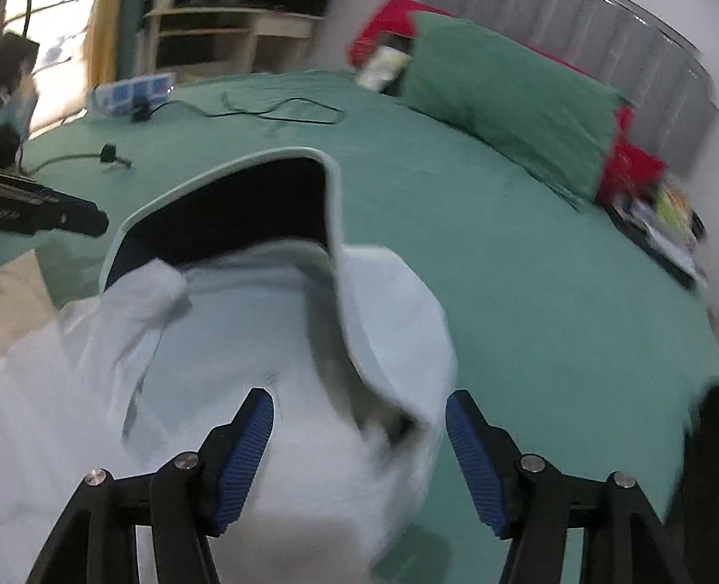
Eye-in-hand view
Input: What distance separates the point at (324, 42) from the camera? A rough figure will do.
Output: Roughly 1466 millimetres.
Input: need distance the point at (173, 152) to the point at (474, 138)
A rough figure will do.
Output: Roughly 767 millimetres.
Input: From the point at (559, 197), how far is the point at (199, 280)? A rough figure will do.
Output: Roughly 818 millimetres.
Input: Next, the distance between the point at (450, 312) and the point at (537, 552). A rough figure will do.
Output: Roughly 267 millimetres.
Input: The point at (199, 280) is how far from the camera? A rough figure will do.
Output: Roughly 218 millimetres.
